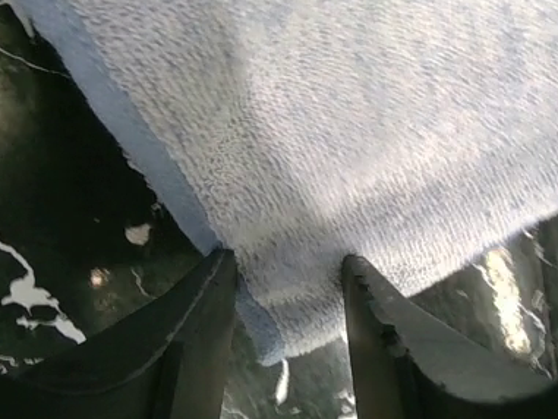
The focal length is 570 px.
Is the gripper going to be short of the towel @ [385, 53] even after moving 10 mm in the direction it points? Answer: Yes.
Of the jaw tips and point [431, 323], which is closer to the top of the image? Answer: The jaw tips.
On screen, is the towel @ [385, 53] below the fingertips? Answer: No.
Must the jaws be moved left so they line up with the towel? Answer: No.
